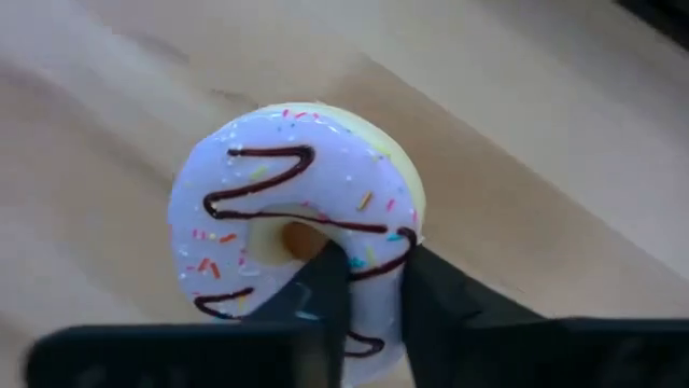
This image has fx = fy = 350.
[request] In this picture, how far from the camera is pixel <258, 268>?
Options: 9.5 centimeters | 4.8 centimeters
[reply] 9.5 centimeters
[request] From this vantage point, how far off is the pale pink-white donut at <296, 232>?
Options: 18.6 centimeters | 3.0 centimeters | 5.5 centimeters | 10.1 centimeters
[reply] 10.1 centimeters
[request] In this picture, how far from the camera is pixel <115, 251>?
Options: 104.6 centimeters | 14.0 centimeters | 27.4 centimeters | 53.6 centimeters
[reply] 14.0 centimeters
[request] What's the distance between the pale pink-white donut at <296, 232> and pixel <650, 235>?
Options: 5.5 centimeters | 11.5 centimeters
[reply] 11.5 centimeters
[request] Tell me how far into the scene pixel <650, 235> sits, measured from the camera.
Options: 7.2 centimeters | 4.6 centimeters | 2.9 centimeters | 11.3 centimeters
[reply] 11.3 centimeters
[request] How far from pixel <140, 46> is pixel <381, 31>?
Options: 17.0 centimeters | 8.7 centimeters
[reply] 8.7 centimeters
